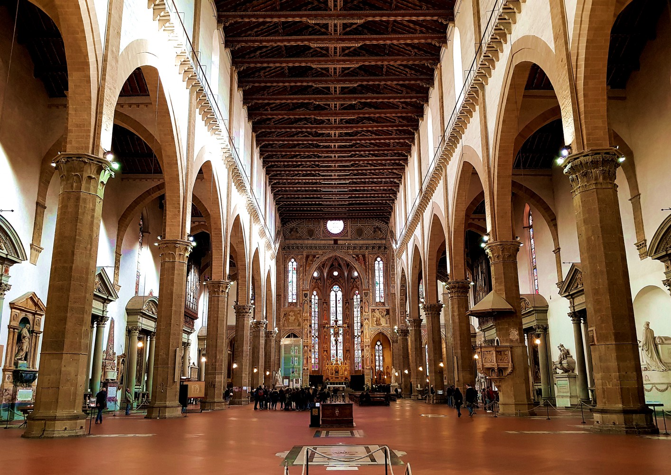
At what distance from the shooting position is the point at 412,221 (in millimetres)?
35562

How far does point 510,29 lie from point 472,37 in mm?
4249

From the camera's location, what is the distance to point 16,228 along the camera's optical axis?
1881 centimetres

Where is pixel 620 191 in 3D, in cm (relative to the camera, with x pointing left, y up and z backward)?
(-1060, 170, -2131)

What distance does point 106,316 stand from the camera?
25406 mm

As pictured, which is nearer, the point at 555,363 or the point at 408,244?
the point at 555,363

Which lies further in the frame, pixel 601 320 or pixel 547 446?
pixel 601 320

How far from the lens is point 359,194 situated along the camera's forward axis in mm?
45031

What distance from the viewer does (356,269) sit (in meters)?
50.9

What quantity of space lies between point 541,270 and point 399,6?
14.7 meters

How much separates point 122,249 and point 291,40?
13.1m

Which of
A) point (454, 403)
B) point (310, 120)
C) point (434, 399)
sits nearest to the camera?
point (454, 403)

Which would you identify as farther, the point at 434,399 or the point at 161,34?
the point at 434,399

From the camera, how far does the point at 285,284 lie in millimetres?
50469

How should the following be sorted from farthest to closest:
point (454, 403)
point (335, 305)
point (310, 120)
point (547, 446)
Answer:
1. point (335, 305)
2. point (310, 120)
3. point (454, 403)
4. point (547, 446)

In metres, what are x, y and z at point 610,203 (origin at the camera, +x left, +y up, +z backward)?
(-5.83, 0.72, -12.16)

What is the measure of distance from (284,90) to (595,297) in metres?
22.8

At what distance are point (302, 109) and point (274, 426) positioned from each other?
2161cm

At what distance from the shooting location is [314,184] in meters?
42.6

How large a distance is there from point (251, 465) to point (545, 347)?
2325 centimetres

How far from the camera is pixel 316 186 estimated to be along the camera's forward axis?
4259cm

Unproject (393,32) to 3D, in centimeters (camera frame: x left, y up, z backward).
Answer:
(-268, 953, -2667)

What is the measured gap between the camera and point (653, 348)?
64.1ft
